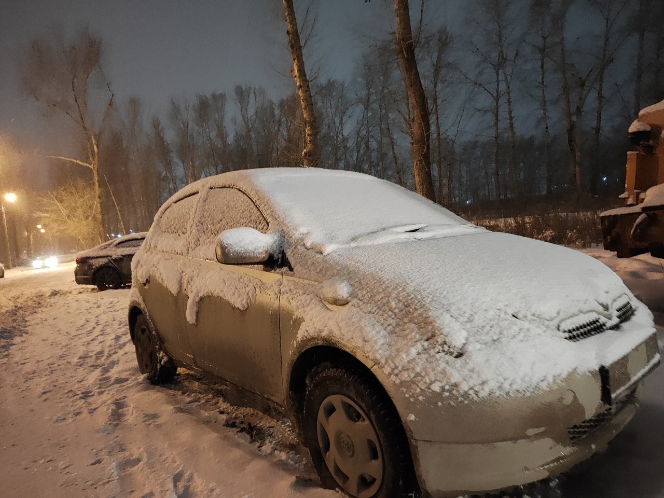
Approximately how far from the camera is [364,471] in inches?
70.6

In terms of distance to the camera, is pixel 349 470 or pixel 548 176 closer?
pixel 349 470

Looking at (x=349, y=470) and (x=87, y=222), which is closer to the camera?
(x=349, y=470)

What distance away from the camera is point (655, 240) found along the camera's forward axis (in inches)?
142

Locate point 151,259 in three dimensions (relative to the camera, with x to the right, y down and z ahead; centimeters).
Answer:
(-155, 9, 357)

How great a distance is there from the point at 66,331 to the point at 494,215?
24.8m

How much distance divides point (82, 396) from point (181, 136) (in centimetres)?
3986

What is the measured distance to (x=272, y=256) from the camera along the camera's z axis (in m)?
2.21

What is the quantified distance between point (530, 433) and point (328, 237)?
1.27 m

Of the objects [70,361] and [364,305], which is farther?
[70,361]

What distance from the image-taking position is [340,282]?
6.25ft

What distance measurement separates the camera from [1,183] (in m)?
29.4

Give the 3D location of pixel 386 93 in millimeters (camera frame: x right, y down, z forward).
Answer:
(4223, -12103, 32344)

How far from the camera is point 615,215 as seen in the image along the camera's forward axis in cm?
389

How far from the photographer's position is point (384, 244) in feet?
7.30

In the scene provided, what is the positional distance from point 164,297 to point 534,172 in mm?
79722

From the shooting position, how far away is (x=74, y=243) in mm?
73312

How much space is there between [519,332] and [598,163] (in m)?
50.8

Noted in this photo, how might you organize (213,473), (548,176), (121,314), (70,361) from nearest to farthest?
1. (213,473)
2. (70,361)
3. (121,314)
4. (548,176)

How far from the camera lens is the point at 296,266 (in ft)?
7.00

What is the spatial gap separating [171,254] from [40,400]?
1825 mm

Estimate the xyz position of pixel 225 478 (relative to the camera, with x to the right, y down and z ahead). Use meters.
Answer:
(-0.57, 1.22, 2.21)

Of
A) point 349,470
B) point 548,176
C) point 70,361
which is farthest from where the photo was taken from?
point 548,176
